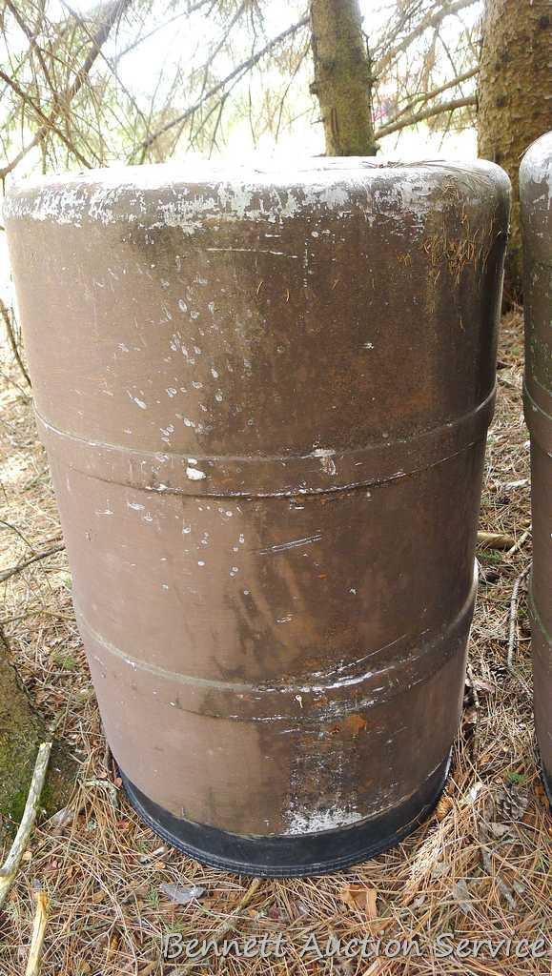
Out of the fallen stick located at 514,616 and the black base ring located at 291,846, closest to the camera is the black base ring.
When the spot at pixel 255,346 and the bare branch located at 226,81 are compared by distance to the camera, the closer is the spot at pixel 255,346.
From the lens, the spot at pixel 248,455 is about 1005 mm away.
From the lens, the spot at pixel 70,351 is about 1030 mm away.
